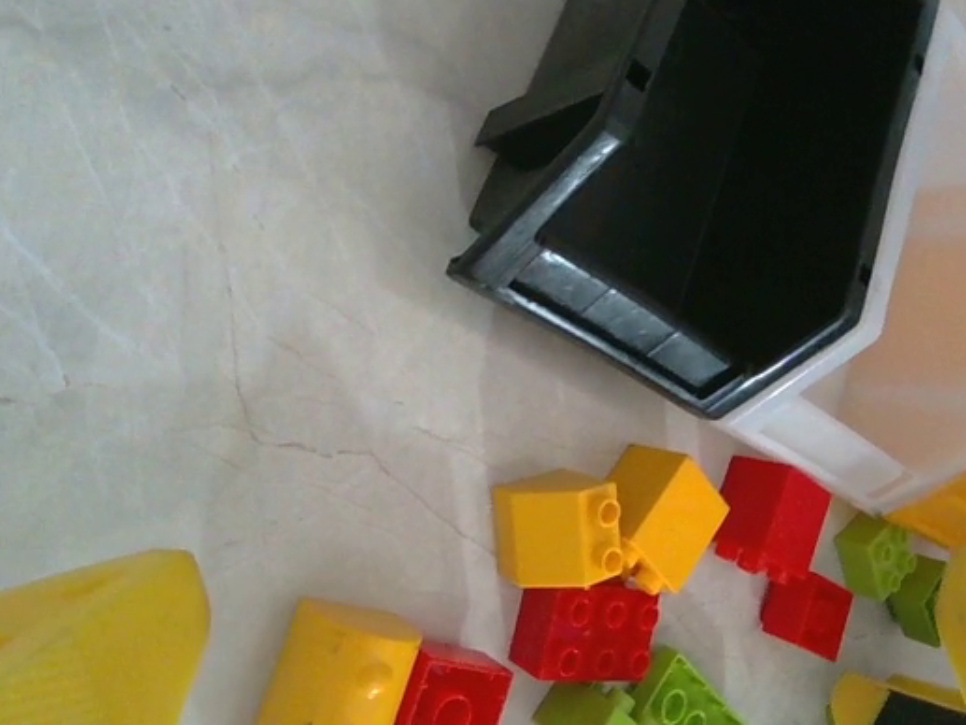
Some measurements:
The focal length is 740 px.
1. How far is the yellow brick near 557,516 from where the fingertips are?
Roughly 6 inches.
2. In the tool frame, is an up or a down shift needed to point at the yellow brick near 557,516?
Down.
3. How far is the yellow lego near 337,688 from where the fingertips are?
Roughly 5 inches.
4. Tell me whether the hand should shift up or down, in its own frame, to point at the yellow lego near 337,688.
Down.
